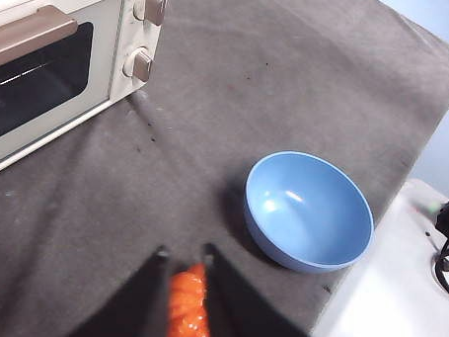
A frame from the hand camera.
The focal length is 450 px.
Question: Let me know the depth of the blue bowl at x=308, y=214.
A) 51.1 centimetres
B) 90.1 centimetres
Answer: A)

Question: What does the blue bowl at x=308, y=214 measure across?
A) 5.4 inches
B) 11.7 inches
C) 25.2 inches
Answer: A)

